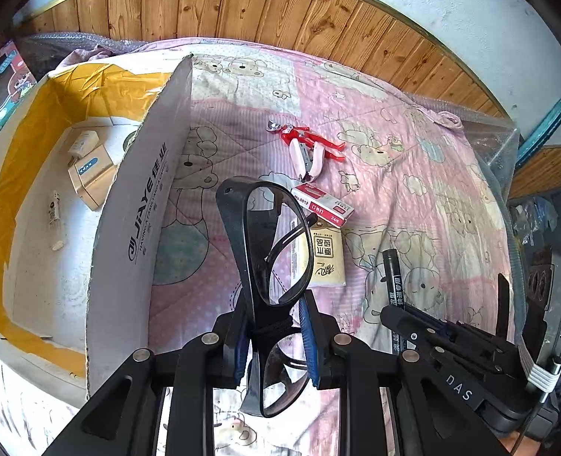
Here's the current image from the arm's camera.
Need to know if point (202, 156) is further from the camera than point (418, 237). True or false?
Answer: false
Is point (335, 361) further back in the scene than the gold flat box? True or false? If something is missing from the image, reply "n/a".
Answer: false
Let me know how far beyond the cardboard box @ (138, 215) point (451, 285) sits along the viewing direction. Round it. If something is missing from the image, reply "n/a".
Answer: Approximately 7 inches.
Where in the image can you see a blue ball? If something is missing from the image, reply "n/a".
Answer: n/a
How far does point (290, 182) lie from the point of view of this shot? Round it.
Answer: The camera is 12 inches from point (290, 182).
